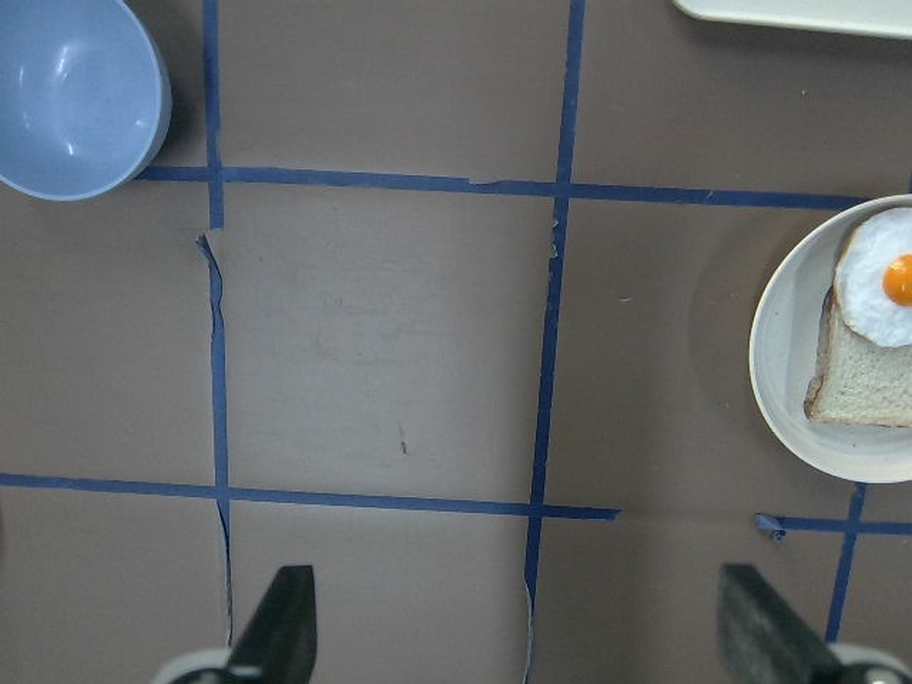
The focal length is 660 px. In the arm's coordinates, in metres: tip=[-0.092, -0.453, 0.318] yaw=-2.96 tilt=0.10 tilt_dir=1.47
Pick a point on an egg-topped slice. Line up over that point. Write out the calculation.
Egg-topped slice: at (872, 281)
Where the gripper would land: (488, 334)
Gap right in the image ~ 0.254 m
Gap up in the image ~ 0.041 m
Image right, in the arm's axes = (cos(yaw), sin(yaw)) = (cos(-2.96), sin(-2.96)) = (-0.984, -0.181)
Image up, in the arm's axes = (-sin(yaw), cos(yaw)) = (0.181, -0.984)
Move = gap right * image right + gap up * image up = 0.254 * (-0.984, -0.181) + 0.041 * (0.181, -0.984) = (-0.243, -0.086) m
Goal = tip + move = (-0.092, -0.453) + (-0.243, -0.086) = (-0.335, -0.539) m
Length of the move = sqrt((-0.243)**2 + (-0.086)**2) = 0.258 m
Lined up already (within 0.02 m)? 0.258 >= 0.02, so no
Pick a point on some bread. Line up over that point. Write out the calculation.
Bread: at (859, 385)
Where the gripper would land: (488, 334)
Gap right in the image ~ 0.259 m
Gap up in the image ~ -0.033 m
Image right, in the arm's axes = (cos(yaw), sin(yaw)) = (cos(-2.96), sin(-2.96)) = (-0.984, -0.181)
Image up, in the arm's axes = (-sin(yaw), cos(yaw)) = (0.181, -0.984)
Move = gap right * image right + gap up * image up = 0.259 * (-0.984, -0.181) + (-0.033) * (0.181, -0.984) = (-0.261, -0.014) m
Goal = tip + move = (-0.092, -0.453) + (-0.261, -0.014) = (-0.353, -0.467) m
Length of the move = sqrt((-0.261)**2 + (-0.014)**2) = 0.261 m
Lined up already (within 0.02 m)? 0.261 >= 0.02, so no
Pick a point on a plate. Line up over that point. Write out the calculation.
Plate: at (852, 452)
Where the gripper would land: (488, 334)
Gap right in the image ~ 0.267 m
Gap up in the image ~ -0.088 m
Image right, in the arm's axes = (cos(yaw), sin(yaw)) = (cos(-2.96), sin(-2.96)) = (-0.984, -0.181)
Image up, in the arm's axes = (-sin(yaw), cos(yaw)) = (0.181, -0.984)
Move = gap right * image right + gap up * image up = 0.267 * (-0.984, -0.181) + (-0.088) * (0.181, -0.984) = (-0.279, 0.038) m
Goal = tip + move = (-0.092, -0.453) + (-0.279, 0.038) = (-0.371, -0.415) m
Length of the move = sqrt((-0.279)**2 + 0.038**2) = 0.282 m
Lined up already (within 0.02 m)? 0.282 >= 0.02, so no
